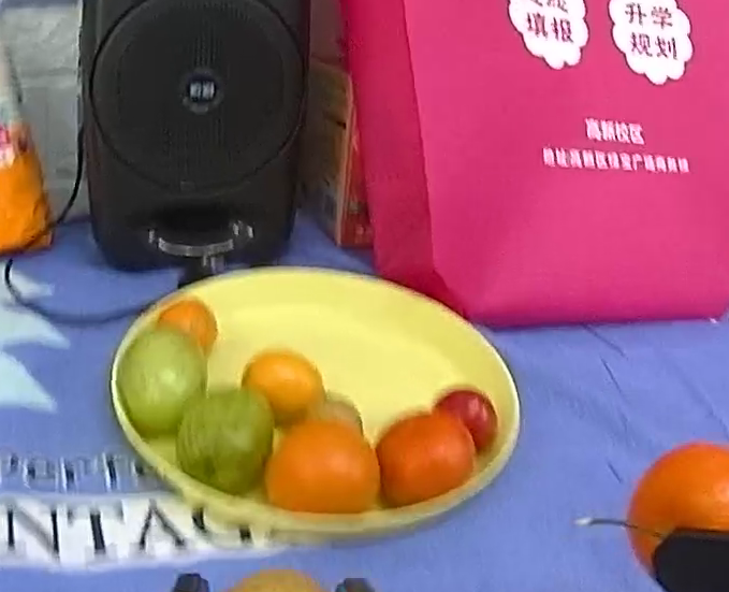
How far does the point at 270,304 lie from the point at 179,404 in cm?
11.8

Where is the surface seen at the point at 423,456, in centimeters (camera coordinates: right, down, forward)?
(2.3, 6.2, 30.7)

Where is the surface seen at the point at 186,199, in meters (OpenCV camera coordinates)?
(-0.101, -0.057, 0.450)

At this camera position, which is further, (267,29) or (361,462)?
(267,29)

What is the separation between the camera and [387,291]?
435 millimetres

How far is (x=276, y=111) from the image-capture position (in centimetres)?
44.8

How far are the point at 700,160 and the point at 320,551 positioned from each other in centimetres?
38.4

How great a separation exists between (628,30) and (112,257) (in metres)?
0.361

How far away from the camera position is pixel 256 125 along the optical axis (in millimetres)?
447

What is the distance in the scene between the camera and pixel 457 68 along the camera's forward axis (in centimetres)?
42.2

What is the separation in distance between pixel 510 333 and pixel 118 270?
0.769 ft

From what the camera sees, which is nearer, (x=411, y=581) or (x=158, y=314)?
(x=411, y=581)

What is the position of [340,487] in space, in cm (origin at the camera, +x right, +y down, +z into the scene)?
(-0.8, 7.0, 29.0)

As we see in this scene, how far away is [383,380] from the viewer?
393mm

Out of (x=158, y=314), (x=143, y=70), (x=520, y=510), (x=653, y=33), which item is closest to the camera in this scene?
(x=520, y=510)

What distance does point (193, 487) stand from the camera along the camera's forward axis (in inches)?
11.46

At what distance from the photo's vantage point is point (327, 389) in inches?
14.99

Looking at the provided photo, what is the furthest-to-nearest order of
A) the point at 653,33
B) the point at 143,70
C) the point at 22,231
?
the point at 653,33, the point at 22,231, the point at 143,70

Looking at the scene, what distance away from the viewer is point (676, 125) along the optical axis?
0.505 meters

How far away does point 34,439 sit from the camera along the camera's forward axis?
0.316 metres

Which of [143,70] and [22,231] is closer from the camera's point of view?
[143,70]

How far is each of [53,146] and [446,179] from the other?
0.285 meters

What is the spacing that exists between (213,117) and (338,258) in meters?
0.124
